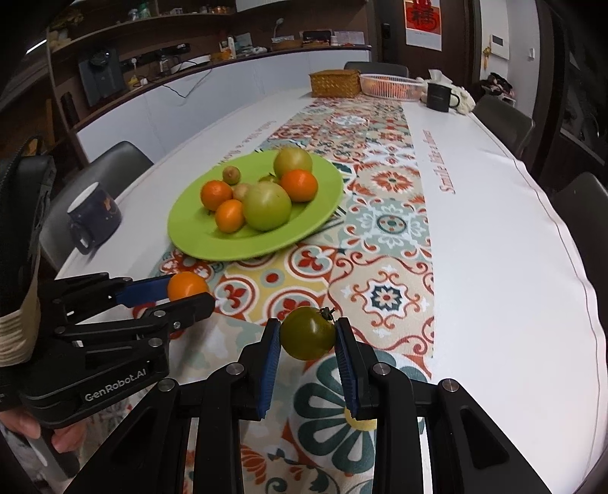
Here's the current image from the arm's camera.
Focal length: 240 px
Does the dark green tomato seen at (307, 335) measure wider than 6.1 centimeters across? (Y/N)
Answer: N
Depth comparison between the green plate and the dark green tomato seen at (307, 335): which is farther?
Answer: The green plate
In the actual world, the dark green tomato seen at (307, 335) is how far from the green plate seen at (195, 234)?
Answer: Approx. 19.2 centimeters
